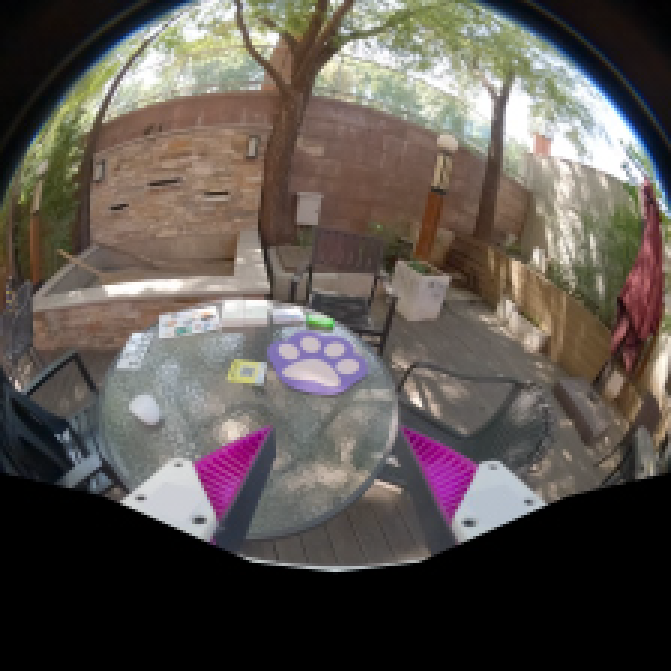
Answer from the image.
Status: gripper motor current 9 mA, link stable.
<question>What's the camera's distance to the point at (429, 390)?</question>
<answer>1.76 meters</answer>
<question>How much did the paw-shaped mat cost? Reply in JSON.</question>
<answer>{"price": null, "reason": "The photo doesn't show what it cost."}</answer>
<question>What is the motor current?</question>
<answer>The gripper motor current is 9 mA.</answer>
<question>Depth reading at the brick wall near (181, 181)?</question>
<answer>2.36 meters</answer>
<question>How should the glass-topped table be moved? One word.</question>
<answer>Carefully</answer>
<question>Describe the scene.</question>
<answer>This is an outdoor patio with a wooden deck, chairs and trees, enclosed by walls. In front is a round glass table holding a purple paw-shaped mat, a white mouse-like object, and some papers and small items. The two jaws of a gripper reach in from the bottom.</answer>
<question>depth from camera for the point at (319, 543)</question>
<answer>0.84 meters</answer>
<question>Is the distance from the camera to the tree trunk near (283, 151) smaller than the distance from the camera to the yellow note near (247, 372)? Write 1 for yes and 0 for no.</question>
<answer>0</answer>
